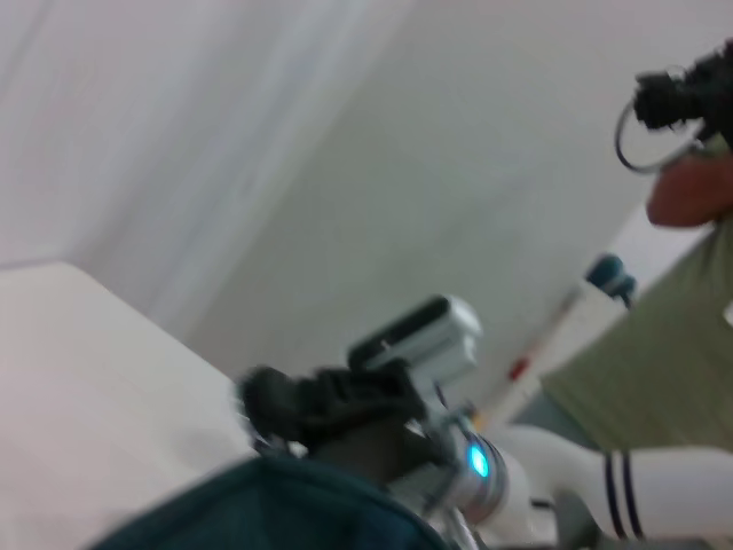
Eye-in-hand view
Point to an olive shirt, then give the depth in centimetres.
column 654, row 354, 88 cm
the depth at pixel column 125, row 77?
61 cm
Depth to pixel column 212, row 337, please.
158 cm
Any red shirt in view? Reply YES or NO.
NO
